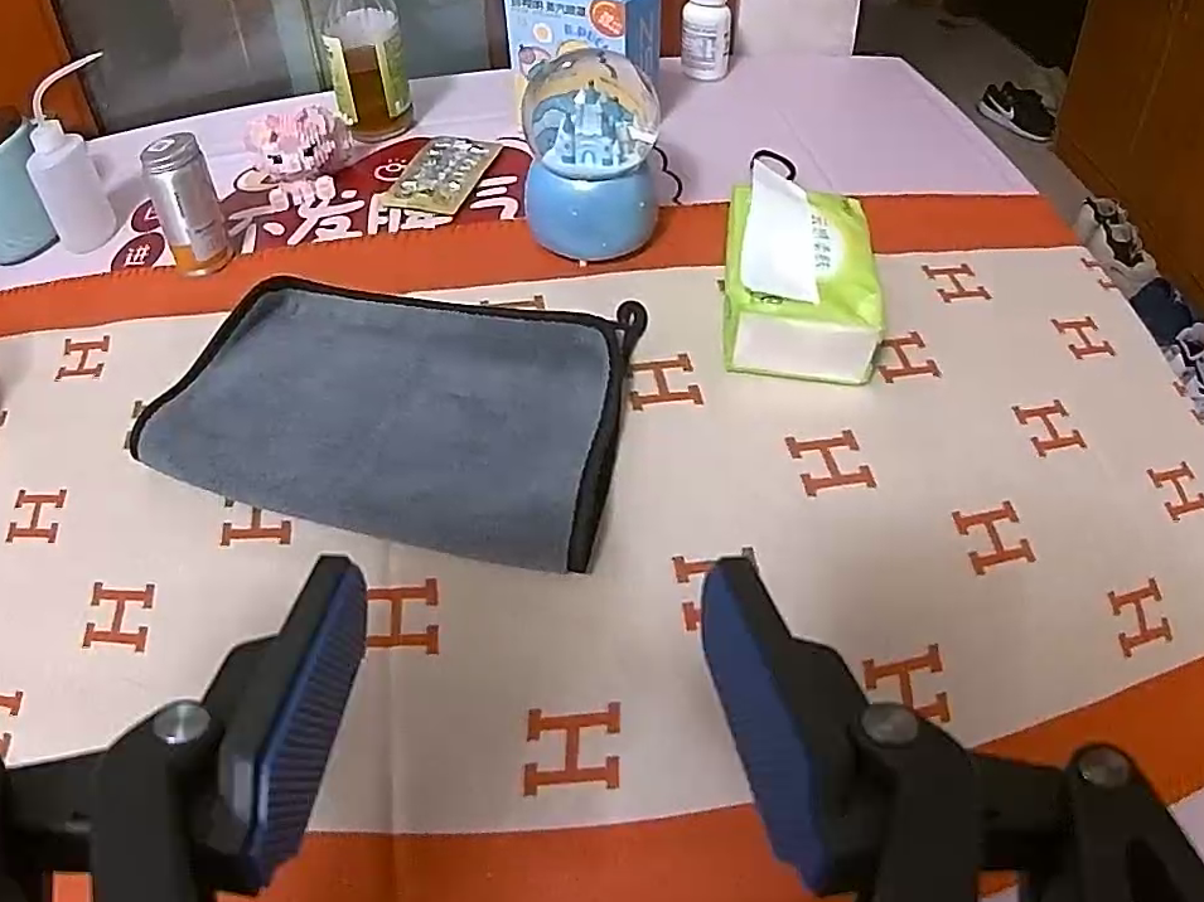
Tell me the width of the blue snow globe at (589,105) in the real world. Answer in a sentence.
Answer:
It measures about 0.084 metres.
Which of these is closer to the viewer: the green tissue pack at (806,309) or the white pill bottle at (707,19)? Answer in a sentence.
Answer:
Pretty sure it's the green tissue pack.
